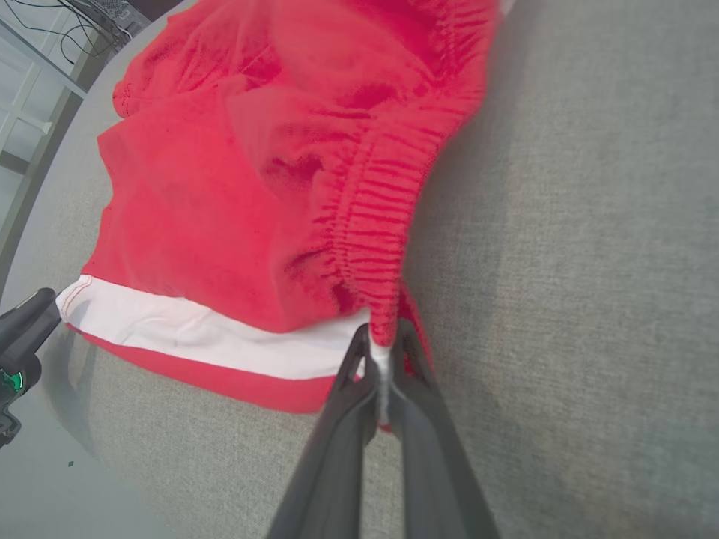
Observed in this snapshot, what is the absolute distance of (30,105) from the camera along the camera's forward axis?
137.7cm

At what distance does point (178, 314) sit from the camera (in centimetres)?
19.5

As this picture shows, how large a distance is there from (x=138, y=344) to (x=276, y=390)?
115 mm

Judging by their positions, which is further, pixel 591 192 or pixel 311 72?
pixel 311 72

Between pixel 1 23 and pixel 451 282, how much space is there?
1.44 meters

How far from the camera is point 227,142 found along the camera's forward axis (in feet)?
0.61

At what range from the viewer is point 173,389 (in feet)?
0.66

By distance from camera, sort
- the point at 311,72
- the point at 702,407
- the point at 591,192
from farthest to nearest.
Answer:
the point at 311,72, the point at 591,192, the point at 702,407

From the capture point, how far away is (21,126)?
1.38m

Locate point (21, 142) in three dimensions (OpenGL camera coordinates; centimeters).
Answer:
(-126.0, 47.4, -138.5)

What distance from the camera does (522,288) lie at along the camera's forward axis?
0.353 ft

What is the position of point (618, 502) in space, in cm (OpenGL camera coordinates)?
(6.3, -5.7, -8.5)

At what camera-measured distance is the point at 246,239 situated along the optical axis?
0.529ft

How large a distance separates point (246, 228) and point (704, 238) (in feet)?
0.51

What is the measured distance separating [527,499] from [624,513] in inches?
0.89

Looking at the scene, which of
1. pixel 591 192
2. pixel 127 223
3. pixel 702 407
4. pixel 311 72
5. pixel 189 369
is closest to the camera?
pixel 702 407

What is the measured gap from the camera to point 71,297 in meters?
0.28

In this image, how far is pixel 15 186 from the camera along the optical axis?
4.611 feet

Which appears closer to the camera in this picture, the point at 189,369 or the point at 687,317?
the point at 687,317

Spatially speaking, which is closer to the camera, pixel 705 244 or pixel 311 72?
pixel 705 244

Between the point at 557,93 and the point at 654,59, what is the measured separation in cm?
2.8

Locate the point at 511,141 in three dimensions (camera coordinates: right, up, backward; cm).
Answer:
(5.2, 4.4, -12.2)

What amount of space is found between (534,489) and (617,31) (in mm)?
143
